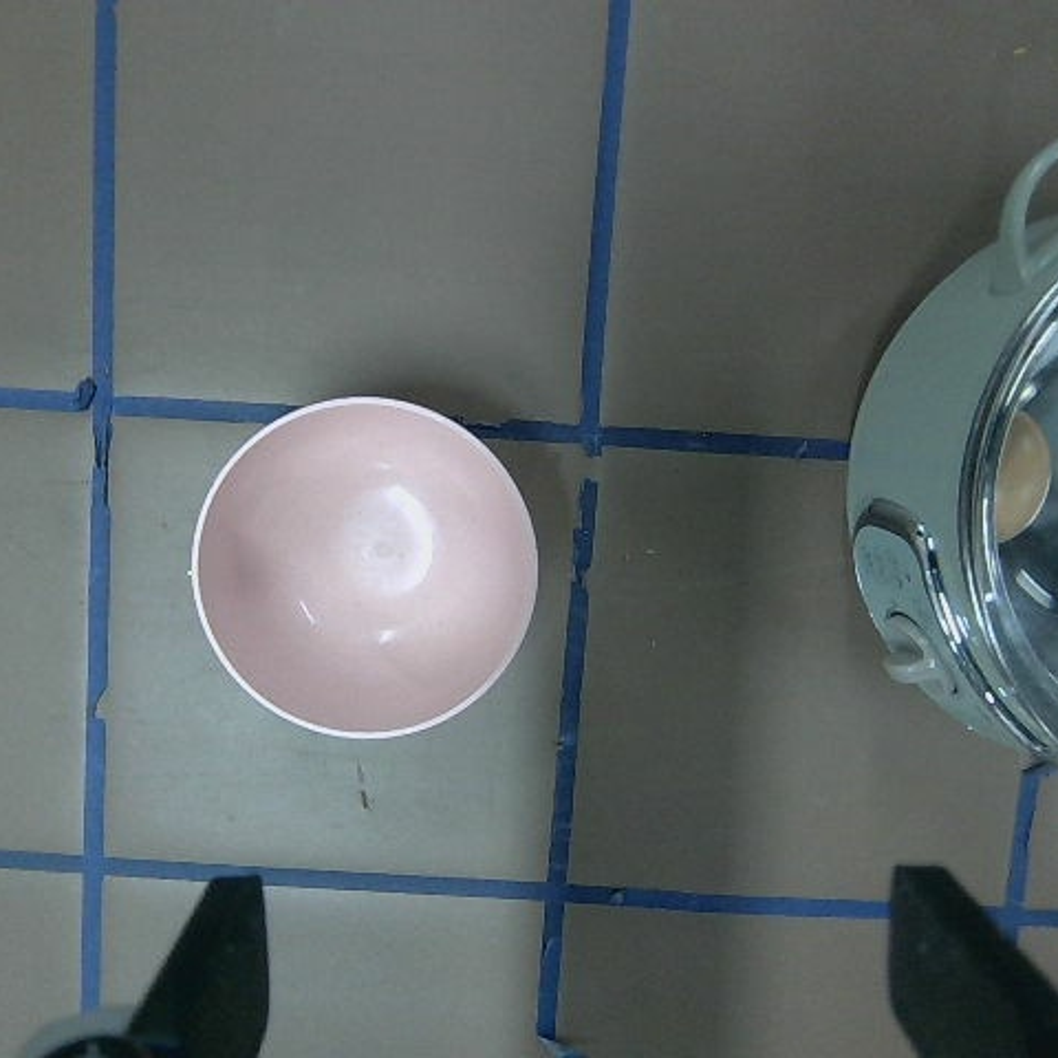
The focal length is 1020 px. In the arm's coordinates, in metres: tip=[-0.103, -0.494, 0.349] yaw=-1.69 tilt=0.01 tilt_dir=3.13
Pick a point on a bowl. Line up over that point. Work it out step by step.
Bowl: at (364, 556)
Where the gripper would land: (518, 581)
Offset right in the picture ~ -0.075 m
Offset up in the picture ~ 0.006 m
Picture right, in the arm's axes = (cos(yaw), sin(yaw)) = (cos(-1.69), sin(-1.69)) = (-0.119, -0.993)
Picture up, in the arm's axes = (-sin(yaw), cos(yaw)) = (0.993, -0.119)
Move = offset right * picture right + offset up * picture up = -0.075 * (-0.119, -0.993) + 0.006 * (0.993, -0.119) = (0.015, 0.074) m
New position = tip + move = (-0.103, -0.494) + (0.015, 0.074) = (-0.088, -0.420) m
Distance to move = sqrt(0.015**2 + 0.074**2) = 0.076 m
Lined up before moving (within 0.02 m)? 0.076 >= 0.02, so no
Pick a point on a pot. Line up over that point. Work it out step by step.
Pot: at (977, 450)
Where the gripper would land: (518, 581)
Offset right in the picture ~ 0.166 m
Offset up in the picture ~ 0.061 m
Picture right, in the arm's axes = (cos(yaw), sin(yaw)) = (cos(-1.69), sin(-1.69)) = (-0.119, -0.993)
Picture up, in the arm's axes = (-sin(yaw), cos(yaw)) = (0.993, -0.119)
Move = offset right * picture right + offset up * picture up = 0.166 * (-0.119, -0.993) + 0.061 * (0.993, -0.119) = (0.041, -0.172) m
New position = tip + move = (-0.103, -0.494) + (0.041, -0.172) = (-0.062, -0.666) m
Distance to move = sqrt(0.041**2 + (-0.172)**2) = 0.177 m
Lined up before moving (within 0.02 m)? 0.177 >= 0.02, so no
